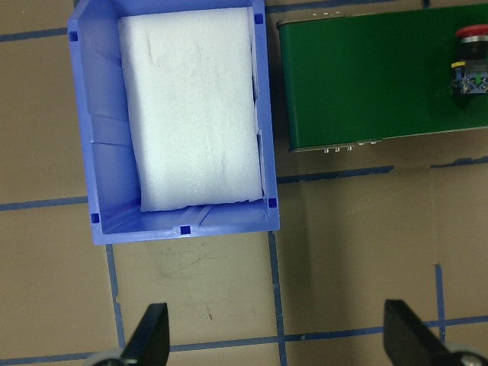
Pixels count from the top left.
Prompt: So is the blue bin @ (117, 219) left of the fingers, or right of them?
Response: left

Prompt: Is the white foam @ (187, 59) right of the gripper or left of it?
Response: left

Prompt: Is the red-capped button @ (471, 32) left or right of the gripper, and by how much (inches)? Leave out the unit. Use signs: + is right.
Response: 10.0

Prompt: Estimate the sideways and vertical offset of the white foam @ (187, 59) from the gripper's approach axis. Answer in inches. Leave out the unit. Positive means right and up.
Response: -3.7, 7.4

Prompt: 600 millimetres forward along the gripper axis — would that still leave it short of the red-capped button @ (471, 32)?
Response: No.

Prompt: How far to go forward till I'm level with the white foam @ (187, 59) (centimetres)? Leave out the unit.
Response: 33.0

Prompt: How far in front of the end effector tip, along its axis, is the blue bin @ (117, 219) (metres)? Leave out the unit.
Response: 0.258

